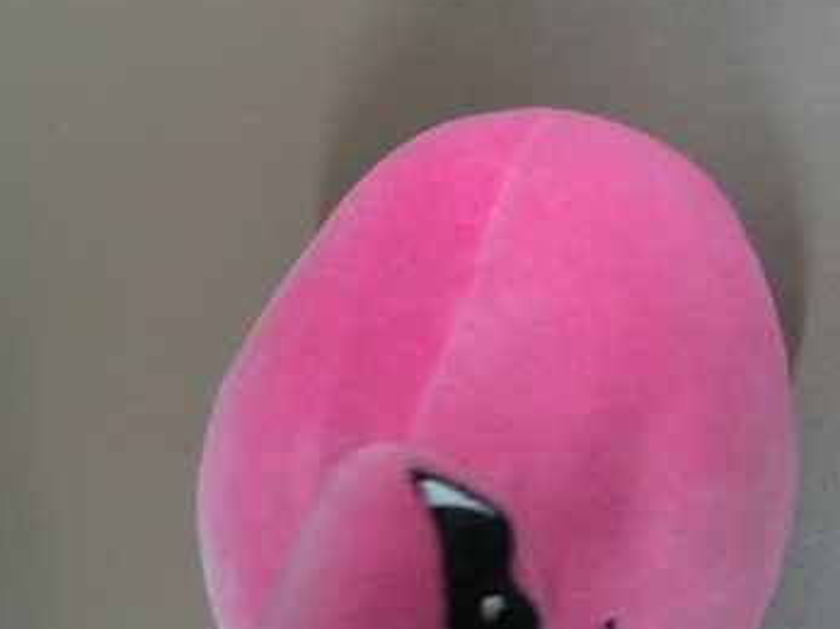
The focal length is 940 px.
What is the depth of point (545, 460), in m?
0.150
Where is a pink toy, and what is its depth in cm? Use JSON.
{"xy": [499, 434], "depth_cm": 15.0}
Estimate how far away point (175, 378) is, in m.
0.336
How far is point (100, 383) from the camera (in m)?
0.351
